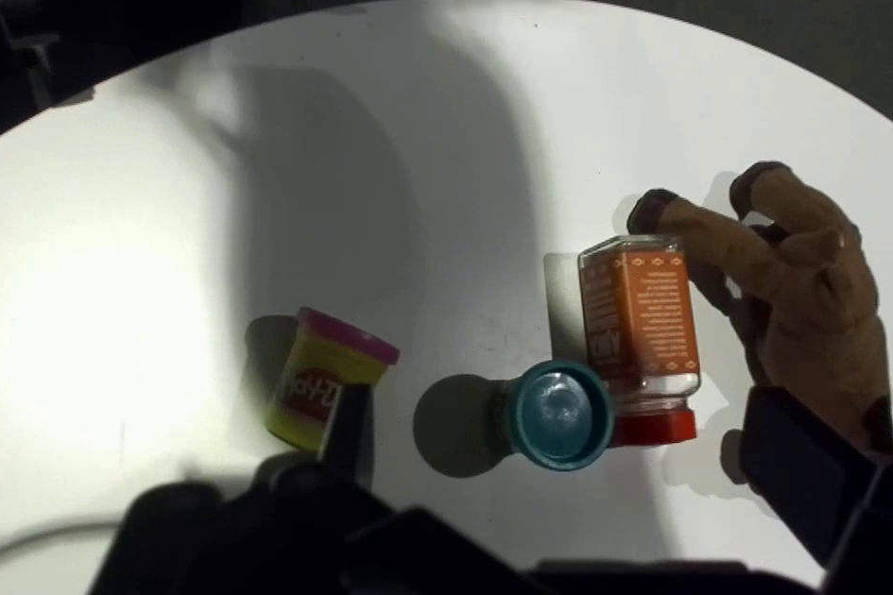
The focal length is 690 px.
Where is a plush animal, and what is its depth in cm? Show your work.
Location: (802, 315)
Endpoints: (752, 373), (870, 273)
Size in pixels = sqrt((870 - 752)^2 + (373 - 273)^2) = 155 px
Physical size: about 8.8 cm
Depth = focal length * physical size / size in pixels = 690 * 8.8 / 155 = 39.2 cm
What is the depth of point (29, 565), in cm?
29.2
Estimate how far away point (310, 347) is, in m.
0.300
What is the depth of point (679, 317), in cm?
35.7
